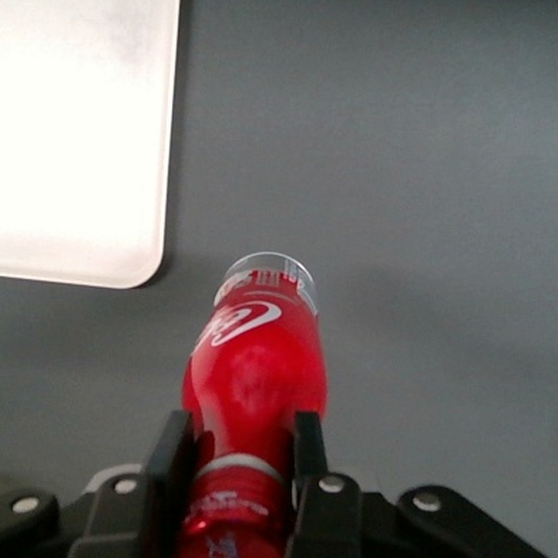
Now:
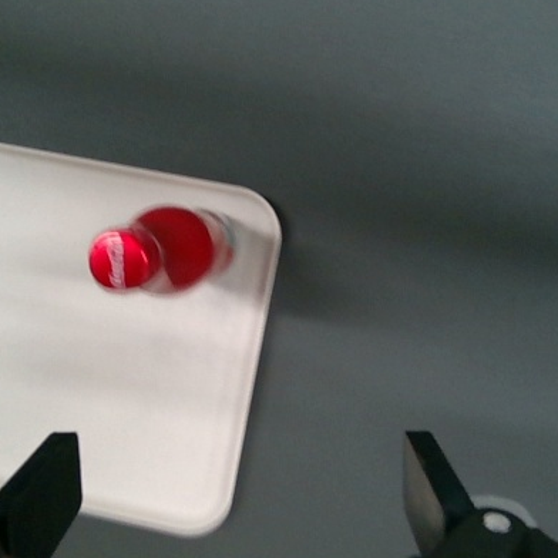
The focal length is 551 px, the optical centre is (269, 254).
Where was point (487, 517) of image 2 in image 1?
on the gripper
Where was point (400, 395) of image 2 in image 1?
[317, 133]
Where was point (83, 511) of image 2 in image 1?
[23, 282]
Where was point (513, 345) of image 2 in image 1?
[422, 72]
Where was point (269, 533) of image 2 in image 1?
[204, 282]
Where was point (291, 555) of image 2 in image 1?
hidden
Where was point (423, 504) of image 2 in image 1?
on the gripper
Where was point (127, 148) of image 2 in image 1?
out of view
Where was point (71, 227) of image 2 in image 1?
out of view
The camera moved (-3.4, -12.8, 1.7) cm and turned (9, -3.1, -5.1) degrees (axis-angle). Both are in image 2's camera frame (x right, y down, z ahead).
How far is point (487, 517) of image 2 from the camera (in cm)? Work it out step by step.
Match in image 1: it moves with the camera, so can't triangulate
Depth by eye ≈ 9.5 cm
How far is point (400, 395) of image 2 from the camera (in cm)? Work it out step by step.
Match in image 1: (317, 133)
Lens distortion: small
With the camera's turn undone = (317, 133) rotated by (-9, 3.1, 5.1) degrees = (353, 227)
Disparity in y = 227 − 395 = -168 px
Pixels from centre = 227 − 254 = -27 px
Depth = (focal length × move down − pixels from centre × move ahead) ÷ disparity = (551 × (-12.8) − (-27) × 1.7) ÷ (-168) = (-7052.8 − (-45.9)) ÷ (-168) = -7006.9 ÷ (-168) = 41.7 cm
